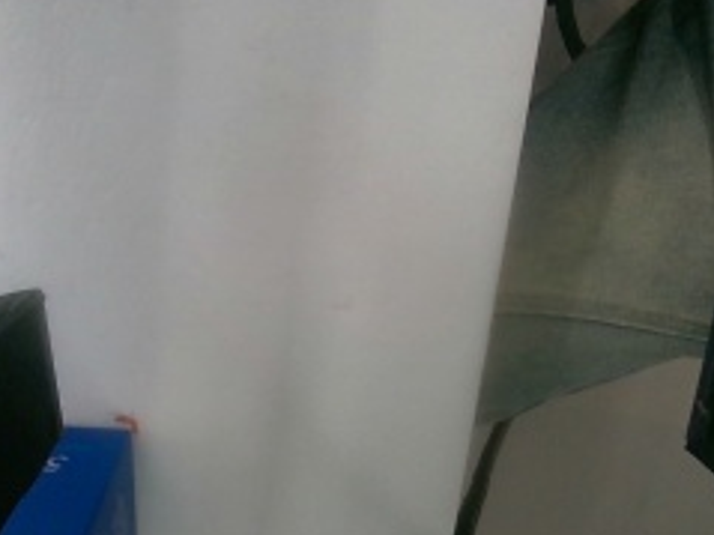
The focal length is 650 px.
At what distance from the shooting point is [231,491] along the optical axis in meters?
0.27

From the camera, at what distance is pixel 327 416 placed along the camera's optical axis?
0.27 metres

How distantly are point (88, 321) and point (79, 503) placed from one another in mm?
69

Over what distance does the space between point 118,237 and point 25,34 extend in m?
0.08

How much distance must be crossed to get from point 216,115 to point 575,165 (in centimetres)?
23.6

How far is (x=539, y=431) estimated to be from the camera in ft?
3.29

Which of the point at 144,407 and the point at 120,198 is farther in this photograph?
the point at 144,407

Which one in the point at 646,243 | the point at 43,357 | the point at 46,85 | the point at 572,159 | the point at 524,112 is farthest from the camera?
the point at 572,159

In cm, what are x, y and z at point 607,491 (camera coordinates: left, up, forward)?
(-40.2, -36.2, 106.1)

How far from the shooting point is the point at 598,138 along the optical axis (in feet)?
1.27

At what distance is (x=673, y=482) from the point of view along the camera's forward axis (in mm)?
1072

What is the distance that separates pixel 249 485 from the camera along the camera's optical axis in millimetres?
272

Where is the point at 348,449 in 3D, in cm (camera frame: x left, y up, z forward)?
(0.4, -7.7, 27.2)

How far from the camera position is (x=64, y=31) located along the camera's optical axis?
214 mm

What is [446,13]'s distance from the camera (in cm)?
22.8

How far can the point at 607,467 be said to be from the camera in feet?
3.43

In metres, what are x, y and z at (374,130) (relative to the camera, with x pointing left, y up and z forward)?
(-0.006, 0.049, 0.236)

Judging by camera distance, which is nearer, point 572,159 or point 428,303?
point 428,303

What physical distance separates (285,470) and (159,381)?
6.6cm

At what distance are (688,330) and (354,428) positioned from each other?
0.21m

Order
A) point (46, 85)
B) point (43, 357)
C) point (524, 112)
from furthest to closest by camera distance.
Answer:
1. point (524, 112)
2. point (46, 85)
3. point (43, 357)

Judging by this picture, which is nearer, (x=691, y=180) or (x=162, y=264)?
(x=162, y=264)

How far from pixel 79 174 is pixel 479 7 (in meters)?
0.15
